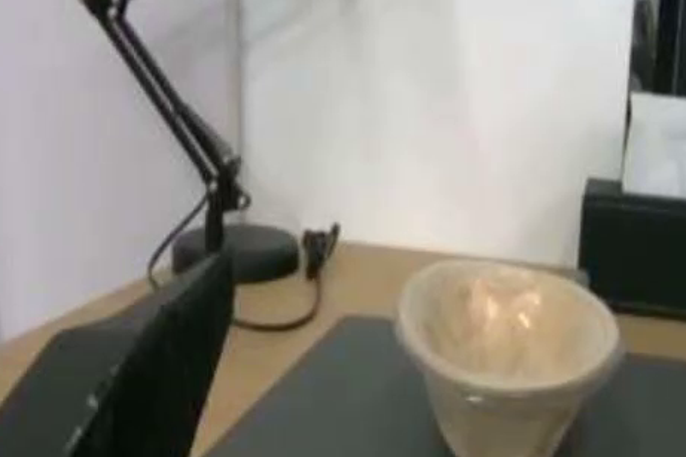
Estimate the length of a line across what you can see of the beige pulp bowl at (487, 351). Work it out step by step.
True size: about 14.2 cm
Edges: (402, 293), (577, 414)
Apparent size = sqrt((577 - 402)^2 + (414 - 293)^2) = 213 px
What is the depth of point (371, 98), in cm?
96.6
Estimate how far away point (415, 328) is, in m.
0.489
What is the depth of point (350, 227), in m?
0.997
